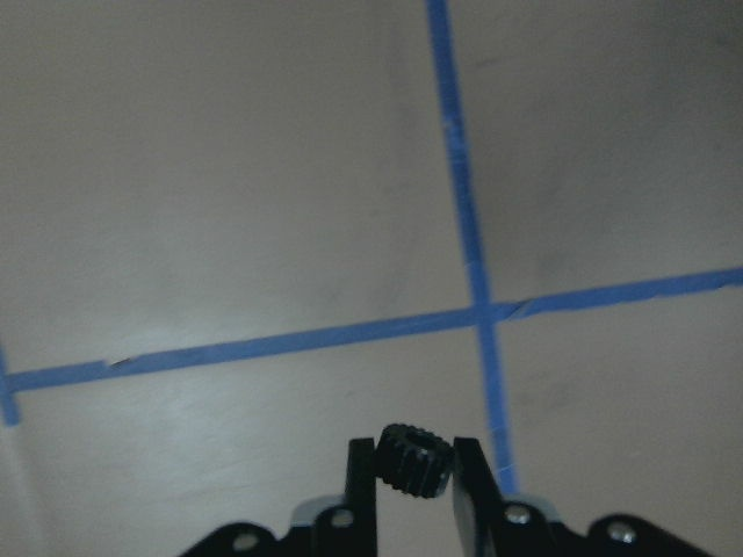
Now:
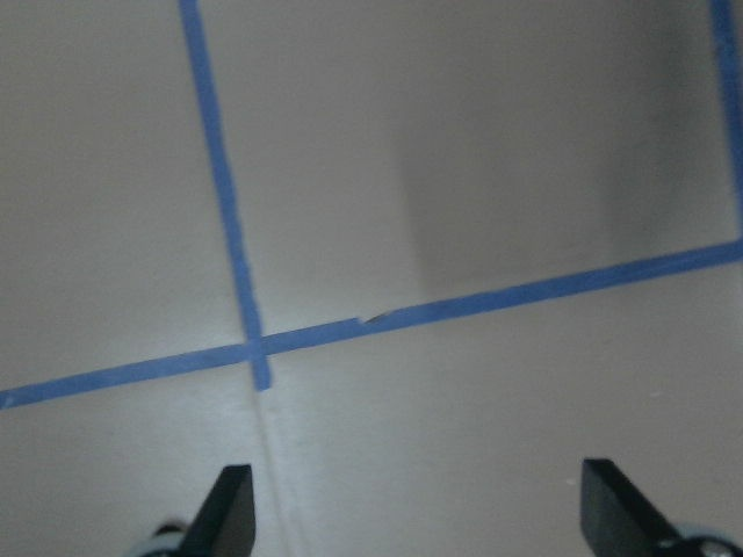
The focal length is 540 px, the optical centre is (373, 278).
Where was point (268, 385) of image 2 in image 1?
[14, 422]
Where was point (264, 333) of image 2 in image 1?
[8, 372]
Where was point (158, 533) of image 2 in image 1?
out of view
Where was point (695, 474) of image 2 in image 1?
[425, 517]
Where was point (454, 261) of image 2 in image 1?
[200, 311]
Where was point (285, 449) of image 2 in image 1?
[32, 483]
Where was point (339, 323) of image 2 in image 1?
[85, 365]
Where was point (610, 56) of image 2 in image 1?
[355, 122]
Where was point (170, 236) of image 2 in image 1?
out of view
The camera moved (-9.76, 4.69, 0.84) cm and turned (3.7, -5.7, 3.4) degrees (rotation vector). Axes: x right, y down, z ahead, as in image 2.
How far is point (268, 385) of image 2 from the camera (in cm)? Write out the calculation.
Match in image 1: (14, 422)
Lens distortion: small
With the camera's turn undone = (14, 422) rotated by (-3.7, 5.7, -3.4) degrees = (90, 469)
Parallax in x = 90 - 268 = -178 px
Pixels from centre = 90 - 373 = -283 px
Depth = (focal length · move right - pixels from centre · move ahead) / parallax = (540 · (-9.76) - (-283) · 0.84) / (-178) = (-5270.4 - (-237.72)) / (-178) = -5032.68 / (-178) = 28.3 cm
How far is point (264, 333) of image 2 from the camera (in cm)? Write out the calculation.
Match in image 1: (8, 372)
Lens distortion: small
With the camera's turn undone = (8, 372) rotated by (-3.7, 5.7, -3.4) degrees = (84, 421)
Parallax in x = 84 - 264 = -180 px
Pixels from centre = 84 - 373 = -289 px
Depth = (focal length · move right - pixels from centre · move ahead) / parallax = (540 · (-9.76) - (-289) · 0.84) / (-180) = (-5270.4 - (-242.76)) / (-180) = -5027.64 / (-180) = 27.9 cm
